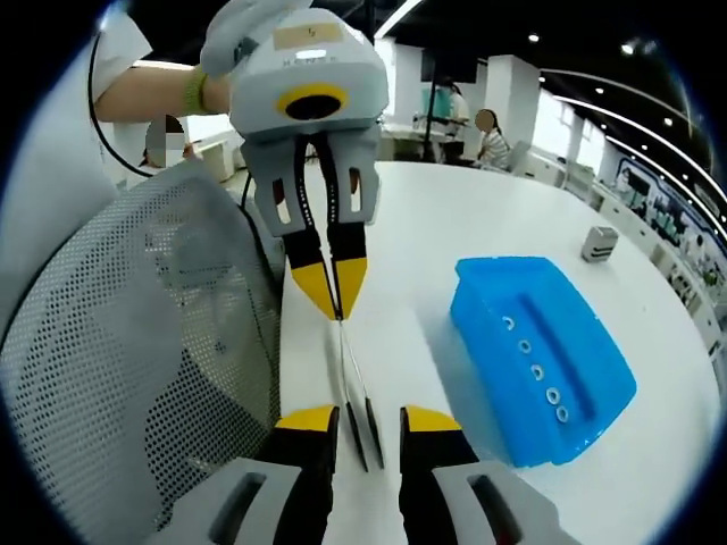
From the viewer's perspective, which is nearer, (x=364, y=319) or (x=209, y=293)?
(x=209, y=293)

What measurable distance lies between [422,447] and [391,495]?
75mm

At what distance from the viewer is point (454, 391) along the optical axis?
0.155m

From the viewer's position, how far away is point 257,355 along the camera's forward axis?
0.566ft

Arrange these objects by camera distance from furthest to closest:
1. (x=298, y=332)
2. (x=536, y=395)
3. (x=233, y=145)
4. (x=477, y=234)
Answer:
(x=233, y=145)
(x=477, y=234)
(x=298, y=332)
(x=536, y=395)

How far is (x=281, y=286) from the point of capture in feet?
0.797

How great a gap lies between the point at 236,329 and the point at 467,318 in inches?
7.06

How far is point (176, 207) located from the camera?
134mm

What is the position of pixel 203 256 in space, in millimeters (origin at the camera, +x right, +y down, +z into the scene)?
(-124, -27, 152)

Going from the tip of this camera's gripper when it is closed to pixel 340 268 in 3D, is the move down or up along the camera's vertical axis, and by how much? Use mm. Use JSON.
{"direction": "up", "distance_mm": 76}

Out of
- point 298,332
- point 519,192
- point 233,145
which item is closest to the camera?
point 298,332

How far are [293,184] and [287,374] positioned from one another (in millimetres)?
129

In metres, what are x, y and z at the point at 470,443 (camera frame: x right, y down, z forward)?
(0.069, 0.101, 0.124)

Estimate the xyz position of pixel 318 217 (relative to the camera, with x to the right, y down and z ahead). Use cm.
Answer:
(-7.2, -11.2, 34.6)

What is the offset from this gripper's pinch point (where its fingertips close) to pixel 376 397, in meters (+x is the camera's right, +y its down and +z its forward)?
(0.003, 0.011, 0.026)

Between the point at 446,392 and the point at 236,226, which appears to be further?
the point at 236,226

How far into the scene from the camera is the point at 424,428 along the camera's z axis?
0.080 m

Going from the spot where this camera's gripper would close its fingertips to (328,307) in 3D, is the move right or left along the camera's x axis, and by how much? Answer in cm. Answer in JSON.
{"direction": "left", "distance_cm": 2.9}

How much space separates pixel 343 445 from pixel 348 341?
0.271ft

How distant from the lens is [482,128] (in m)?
1.482

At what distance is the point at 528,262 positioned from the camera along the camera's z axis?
0.191m

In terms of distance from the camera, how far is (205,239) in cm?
15.7

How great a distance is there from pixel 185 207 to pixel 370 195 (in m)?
0.147

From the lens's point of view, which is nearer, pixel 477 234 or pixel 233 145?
pixel 477 234

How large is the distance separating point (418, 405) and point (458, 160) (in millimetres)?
2399

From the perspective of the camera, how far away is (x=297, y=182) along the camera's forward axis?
127 mm

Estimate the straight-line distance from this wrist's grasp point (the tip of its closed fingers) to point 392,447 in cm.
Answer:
3.8
